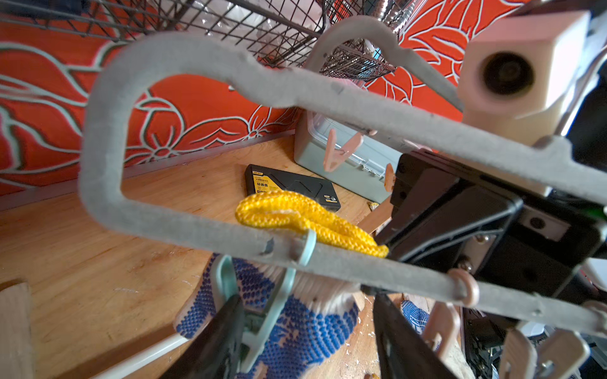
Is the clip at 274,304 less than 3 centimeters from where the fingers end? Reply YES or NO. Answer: YES
